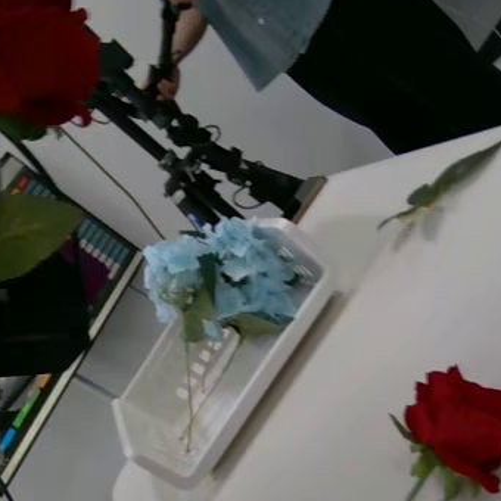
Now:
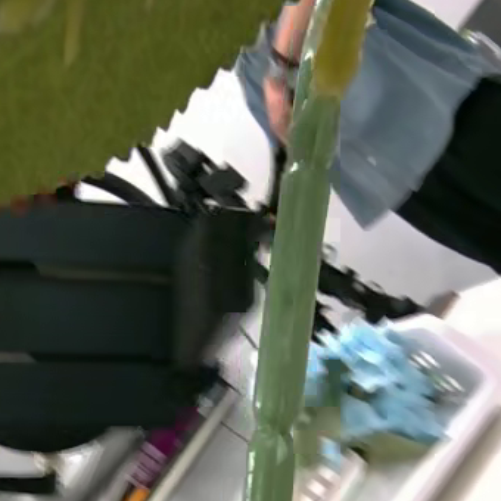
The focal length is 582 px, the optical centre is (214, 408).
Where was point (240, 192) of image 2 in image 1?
[129, 71]
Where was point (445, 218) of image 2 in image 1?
[330, 83]
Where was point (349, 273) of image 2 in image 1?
[235, 152]
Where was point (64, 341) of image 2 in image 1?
[6, 334]
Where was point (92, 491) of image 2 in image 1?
[21, 388]
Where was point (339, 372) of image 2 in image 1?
[213, 263]
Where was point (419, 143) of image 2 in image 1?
[303, 4]
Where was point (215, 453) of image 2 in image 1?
[125, 313]
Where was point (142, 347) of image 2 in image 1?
[49, 333]
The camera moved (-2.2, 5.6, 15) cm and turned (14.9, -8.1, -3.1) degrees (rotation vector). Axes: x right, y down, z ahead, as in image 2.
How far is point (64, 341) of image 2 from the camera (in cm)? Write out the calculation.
Match in image 1: (6, 334)
Lens distortion: small
Corrected for the turn = (6, 334) rotated by (-14.9, 8.1, 3.1) degrees = (95, 478)
Shift in y = 478 − 341 = 137 px
Pixels from centre = 478 − 408 = 70 px
Depth = (focal length × move down − pixels from centre × move ahead) / shift = (582 × 5.6 − 70 × 15) / 137 = (3259.2 − 1050) / 137 = 2209.2 / 137 = 16.1 cm
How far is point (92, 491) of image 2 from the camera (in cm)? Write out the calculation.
Match in image 1: (21, 388)
Lens distortion: small
Corrected for the turn = (21, 388) rotated by (-14.9, 8.1, 3.1) degrees = (103, 532)
Shift in y = 532 − 491 = 41 px
Pixels from centre = 532 − 408 = 124 px
Depth = (focal length × move down − pixels from centre × move ahead) / shift = (582 × 5.6 − 124 × 15) / 41 = (3259.2 − 1860) / 41 = 1399.2 / 41 = 34.1 cm
